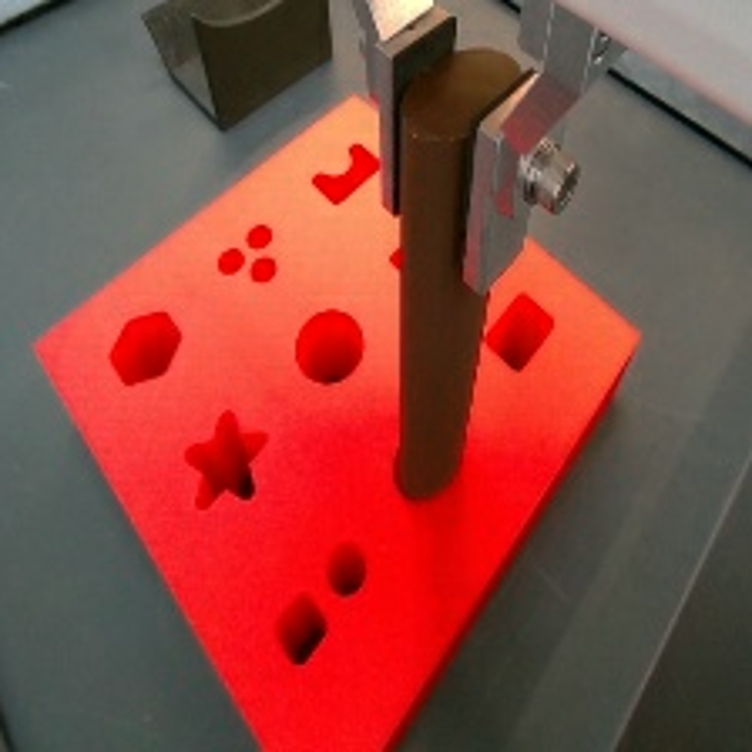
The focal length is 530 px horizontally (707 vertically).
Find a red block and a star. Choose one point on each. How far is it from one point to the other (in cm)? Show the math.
Red block: pixel (250, 431), depth ≈ 24.8 cm
Star: pixel (226, 461), depth ≈ 26.0 cm
Difference in the image plane ≈ 2.0 cm
Depth difference = 26.0 − 24.8 = 1.2 cm
Straight-line distance = √(difference in the image plane² + depth difference²) = √(2.0² + 1.2²) = 2.3 cm
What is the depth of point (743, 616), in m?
0.224
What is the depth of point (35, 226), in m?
0.371
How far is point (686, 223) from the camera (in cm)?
38.8
